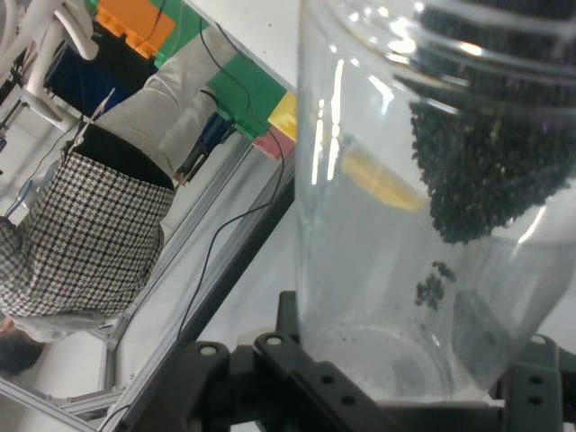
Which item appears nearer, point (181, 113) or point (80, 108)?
point (181, 113)

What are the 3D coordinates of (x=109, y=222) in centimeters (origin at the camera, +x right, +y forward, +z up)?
(-50.6, 154.5, -2.1)

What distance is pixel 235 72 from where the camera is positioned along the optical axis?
2066 mm

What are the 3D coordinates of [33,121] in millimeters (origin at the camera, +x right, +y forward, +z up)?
(-1287, 2780, 479)

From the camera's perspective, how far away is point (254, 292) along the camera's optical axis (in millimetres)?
1751

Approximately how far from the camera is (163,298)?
2.455 m

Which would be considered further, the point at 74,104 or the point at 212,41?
the point at 74,104

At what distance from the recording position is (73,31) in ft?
4.317

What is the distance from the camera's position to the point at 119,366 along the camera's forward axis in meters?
2.341

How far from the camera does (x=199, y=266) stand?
2.346 meters

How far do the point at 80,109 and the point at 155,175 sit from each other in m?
0.866

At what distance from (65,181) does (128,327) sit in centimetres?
127.7

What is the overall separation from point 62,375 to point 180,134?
1.350 m

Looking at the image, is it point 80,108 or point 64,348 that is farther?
point 64,348

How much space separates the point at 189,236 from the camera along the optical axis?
2.696 metres

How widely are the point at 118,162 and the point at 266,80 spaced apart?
0.786 meters

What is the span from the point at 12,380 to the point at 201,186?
55.29 inches

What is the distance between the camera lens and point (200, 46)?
1.777 meters

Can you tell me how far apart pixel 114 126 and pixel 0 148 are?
1055 mm

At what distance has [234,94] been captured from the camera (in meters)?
2.072

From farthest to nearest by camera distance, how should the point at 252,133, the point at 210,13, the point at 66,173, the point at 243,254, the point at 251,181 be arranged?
the point at 251,181 > the point at 252,133 > the point at 66,173 > the point at 243,254 > the point at 210,13

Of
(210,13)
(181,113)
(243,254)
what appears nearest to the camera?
(210,13)

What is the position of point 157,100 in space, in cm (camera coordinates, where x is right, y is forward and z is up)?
(-39.4, 165.2, 34.9)
